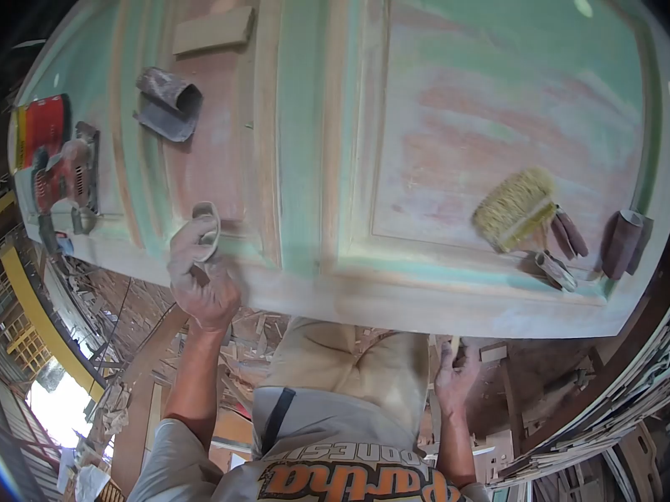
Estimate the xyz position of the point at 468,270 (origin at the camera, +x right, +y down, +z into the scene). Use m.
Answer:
(0.171, 0.024, 0.299)

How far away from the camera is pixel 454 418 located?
0.37m

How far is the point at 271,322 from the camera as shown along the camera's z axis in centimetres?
162.7

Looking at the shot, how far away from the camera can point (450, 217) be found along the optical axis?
27.7 cm

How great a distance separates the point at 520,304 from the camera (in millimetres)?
298

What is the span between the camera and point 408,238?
0.985 ft

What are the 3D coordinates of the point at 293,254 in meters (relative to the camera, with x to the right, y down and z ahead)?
(-0.052, 0.005, 0.327)

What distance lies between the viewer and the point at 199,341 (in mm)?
309

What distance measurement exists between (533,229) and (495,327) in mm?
170

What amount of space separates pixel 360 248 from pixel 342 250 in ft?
0.07

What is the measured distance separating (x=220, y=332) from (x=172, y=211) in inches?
7.64

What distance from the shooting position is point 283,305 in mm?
381

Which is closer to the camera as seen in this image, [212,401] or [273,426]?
[212,401]

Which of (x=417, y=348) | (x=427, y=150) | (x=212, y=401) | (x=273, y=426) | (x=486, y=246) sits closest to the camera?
(x=427, y=150)

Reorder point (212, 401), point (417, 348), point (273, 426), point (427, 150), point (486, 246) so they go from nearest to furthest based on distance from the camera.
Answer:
point (427, 150) → point (486, 246) → point (212, 401) → point (273, 426) → point (417, 348)

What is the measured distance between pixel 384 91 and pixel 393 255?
0.640ft

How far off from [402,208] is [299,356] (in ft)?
1.29

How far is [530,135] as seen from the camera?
19.9cm

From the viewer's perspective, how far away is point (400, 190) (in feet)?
0.89

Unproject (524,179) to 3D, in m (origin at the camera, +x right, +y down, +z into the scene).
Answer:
(0.199, -0.078, 0.210)

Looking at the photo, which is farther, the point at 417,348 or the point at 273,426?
the point at 417,348

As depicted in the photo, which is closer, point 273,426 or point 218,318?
point 218,318

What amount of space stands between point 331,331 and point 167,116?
54.6cm
